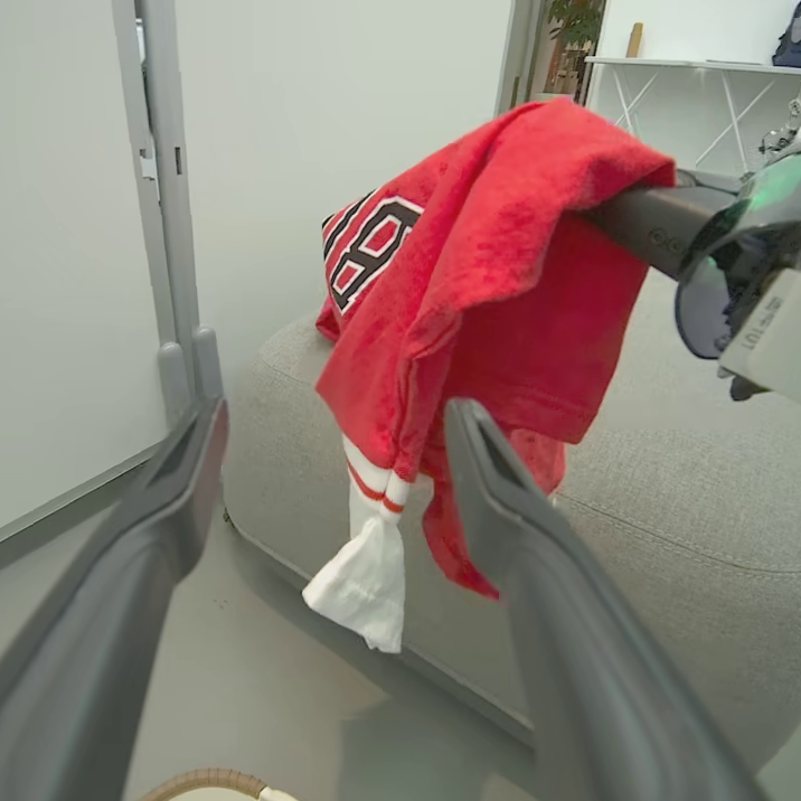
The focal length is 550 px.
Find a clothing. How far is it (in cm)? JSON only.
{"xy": [481, 283], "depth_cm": 16.5}
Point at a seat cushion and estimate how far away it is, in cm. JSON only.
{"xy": [700, 493], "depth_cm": 38.0}
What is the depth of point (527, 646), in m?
0.074
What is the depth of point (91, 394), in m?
0.726
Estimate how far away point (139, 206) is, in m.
0.696
